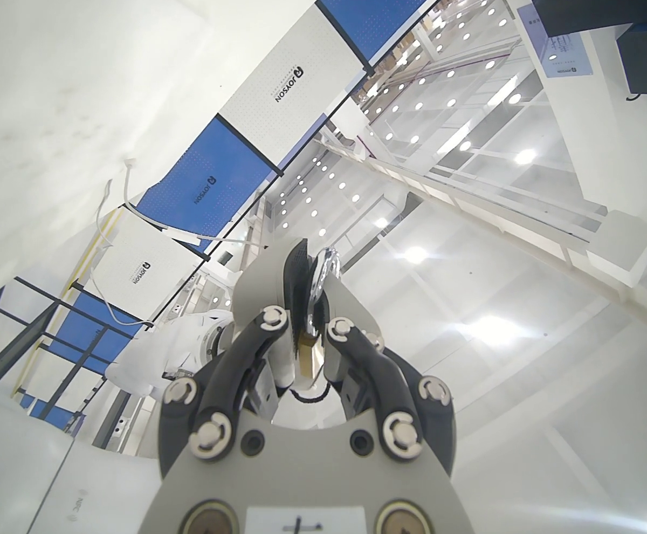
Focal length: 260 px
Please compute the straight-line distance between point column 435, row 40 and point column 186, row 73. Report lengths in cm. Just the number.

1599.8

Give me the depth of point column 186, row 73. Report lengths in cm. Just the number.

24.5

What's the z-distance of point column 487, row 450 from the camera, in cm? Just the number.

519.6

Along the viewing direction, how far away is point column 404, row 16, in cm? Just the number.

234.3

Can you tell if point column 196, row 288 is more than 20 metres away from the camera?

no

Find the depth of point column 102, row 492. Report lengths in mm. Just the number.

318

